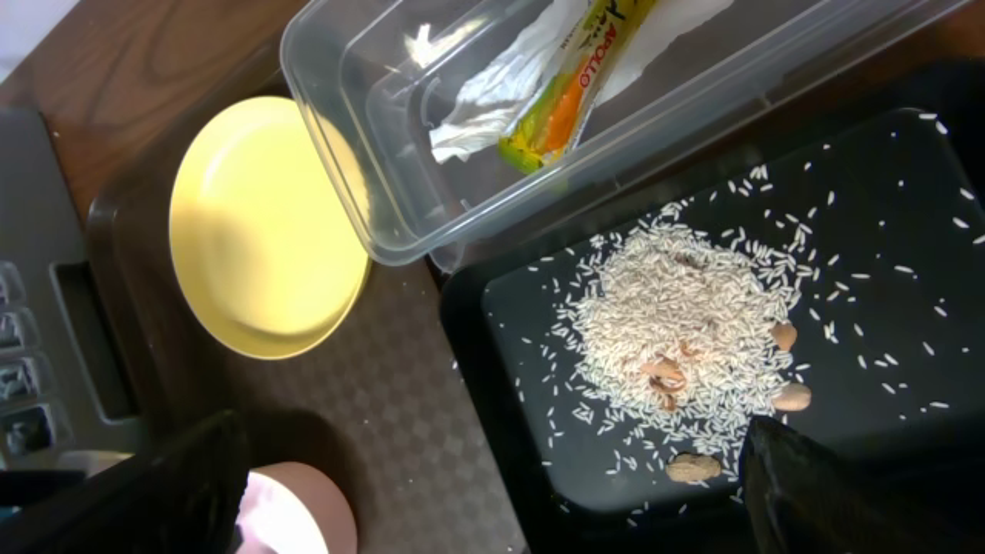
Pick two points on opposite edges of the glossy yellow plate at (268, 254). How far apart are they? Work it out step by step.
Actual size ≈ 18.2 cm
Edges: (205, 127), (310, 348)
Size in pixels = √((310 − 205)² + (348 − 127)²) = 245 px
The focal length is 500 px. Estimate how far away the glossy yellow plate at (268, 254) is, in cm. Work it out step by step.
Distance = focal length × actual size / size in pixels = 500 × 18.2 / 245 = 37.1 cm
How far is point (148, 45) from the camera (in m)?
0.414
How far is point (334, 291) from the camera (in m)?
0.352
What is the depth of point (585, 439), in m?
0.296
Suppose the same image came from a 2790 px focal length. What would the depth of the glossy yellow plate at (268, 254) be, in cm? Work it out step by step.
Distance = focal length × actual size / size in pixels = 2790 × 18.2 / 245 = 207.3 cm
